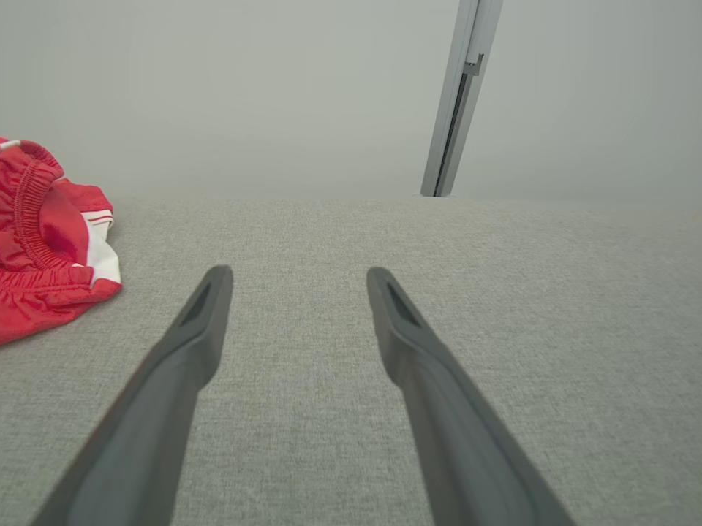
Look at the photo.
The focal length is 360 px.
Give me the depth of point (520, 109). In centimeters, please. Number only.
68.5
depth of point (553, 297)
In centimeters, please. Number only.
27.8
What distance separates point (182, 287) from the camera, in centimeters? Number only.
25.4
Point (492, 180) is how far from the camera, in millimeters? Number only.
766
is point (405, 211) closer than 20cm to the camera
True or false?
false
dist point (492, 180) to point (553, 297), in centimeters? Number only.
54.5
